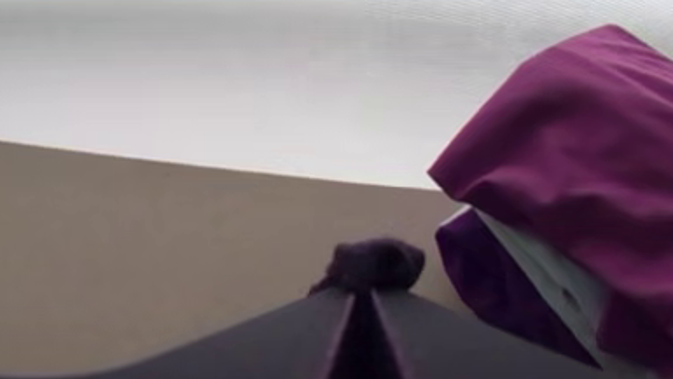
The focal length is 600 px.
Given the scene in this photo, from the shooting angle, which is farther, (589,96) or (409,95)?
(409,95)

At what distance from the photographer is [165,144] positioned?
0.700 meters

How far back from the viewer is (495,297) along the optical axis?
14.18 inches

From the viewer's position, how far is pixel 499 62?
55.6cm

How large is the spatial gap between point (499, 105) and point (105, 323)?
336 mm

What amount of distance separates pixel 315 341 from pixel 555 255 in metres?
0.264

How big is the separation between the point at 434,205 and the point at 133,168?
0.294 meters

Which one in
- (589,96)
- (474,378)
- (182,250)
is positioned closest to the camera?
(474,378)

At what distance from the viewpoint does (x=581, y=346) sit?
30.3 centimetres

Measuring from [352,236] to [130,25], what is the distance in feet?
1.057

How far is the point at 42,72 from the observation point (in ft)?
2.141

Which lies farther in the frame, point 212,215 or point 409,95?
point 409,95

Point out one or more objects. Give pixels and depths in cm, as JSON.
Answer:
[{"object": "table", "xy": [51, 229], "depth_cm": 51.8}]

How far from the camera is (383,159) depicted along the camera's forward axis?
66.6cm

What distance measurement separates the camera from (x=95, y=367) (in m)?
0.414

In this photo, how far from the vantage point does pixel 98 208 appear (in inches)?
21.15

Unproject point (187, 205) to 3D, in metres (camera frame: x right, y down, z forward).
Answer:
(-0.135, 0.015, 0.538)

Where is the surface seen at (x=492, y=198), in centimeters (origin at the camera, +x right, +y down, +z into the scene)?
(8.3, 0.5, 31.3)
